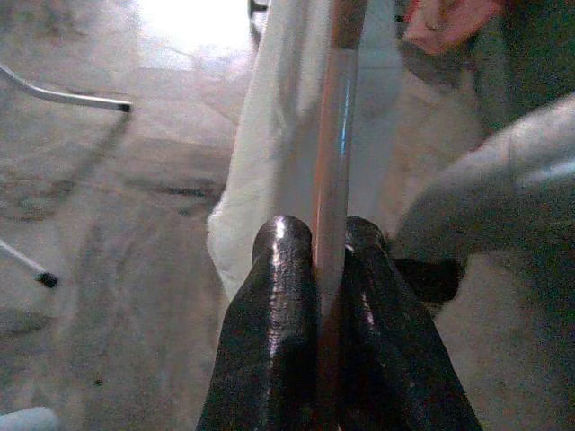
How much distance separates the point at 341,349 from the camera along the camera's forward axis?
2.57 inches

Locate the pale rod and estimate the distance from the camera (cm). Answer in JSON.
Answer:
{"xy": [332, 180], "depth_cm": 7.2}

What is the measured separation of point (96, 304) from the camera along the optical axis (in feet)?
2.348

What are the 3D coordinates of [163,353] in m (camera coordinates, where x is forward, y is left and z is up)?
(0.678, 0.239, -0.258)

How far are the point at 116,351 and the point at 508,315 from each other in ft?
2.735

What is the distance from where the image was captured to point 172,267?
30.09 inches

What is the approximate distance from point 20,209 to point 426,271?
34.58 inches

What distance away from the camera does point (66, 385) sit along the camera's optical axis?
2.107ft

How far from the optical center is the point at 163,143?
0.920m

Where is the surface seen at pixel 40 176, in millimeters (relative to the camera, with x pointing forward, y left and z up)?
(862, 596, 93)

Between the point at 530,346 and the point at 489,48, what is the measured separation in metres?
0.745

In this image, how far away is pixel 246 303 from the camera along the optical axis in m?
0.064

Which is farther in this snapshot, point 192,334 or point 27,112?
point 27,112

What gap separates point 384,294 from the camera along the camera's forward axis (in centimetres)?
6.3

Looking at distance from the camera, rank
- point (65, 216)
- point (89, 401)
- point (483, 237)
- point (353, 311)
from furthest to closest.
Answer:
point (65, 216)
point (89, 401)
point (483, 237)
point (353, 311)

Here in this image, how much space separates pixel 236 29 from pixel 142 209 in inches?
27.40

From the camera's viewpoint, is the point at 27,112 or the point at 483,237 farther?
the point at 27,112

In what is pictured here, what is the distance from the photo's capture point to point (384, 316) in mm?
60
